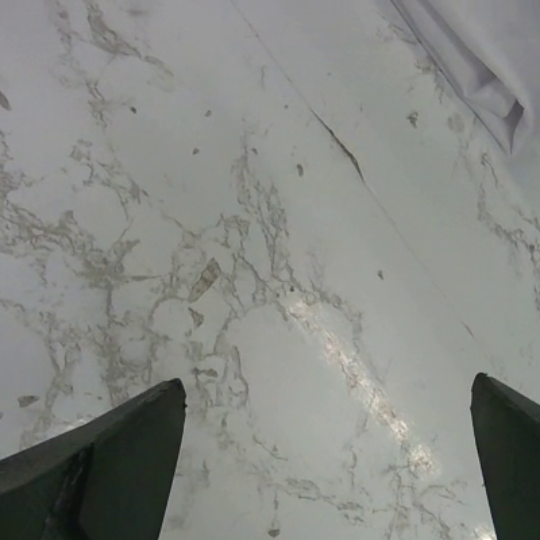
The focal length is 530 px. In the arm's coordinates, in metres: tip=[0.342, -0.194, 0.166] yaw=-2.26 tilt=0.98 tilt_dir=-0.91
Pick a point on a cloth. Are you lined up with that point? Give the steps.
Cloth: at (517, 60)
Spot straight below the gripper: (244, 376)
Offset right in the picture ≈ 0.160 m
Offset up in the picture ≈ 0.190 m
Picture right, in the arm's axes = (cos(yaw), sin(yaw)) = (cos(-2.26), sin(-2.26)) = (-0.636, -0.772)
Picture up, in the arm's axes = (-sin(yaw), cos(yaw)) = (0.772, -0.636)
Move = offset right × picture right + offset up × picture up = 0.160 × (-0.636, -0.772) + 0.190 × (0.772, -0.636) = (0.045, -0.244) m
New position = tip + move = (0.342, -0.194) + (0.045, -0.244) = (0.387, -0.438) m
Distance to move = √(0.045² + (-0.244)²) = 0.248 m
Lined up (within 0.02 m)? 0.248 ≥ 0.02, so no
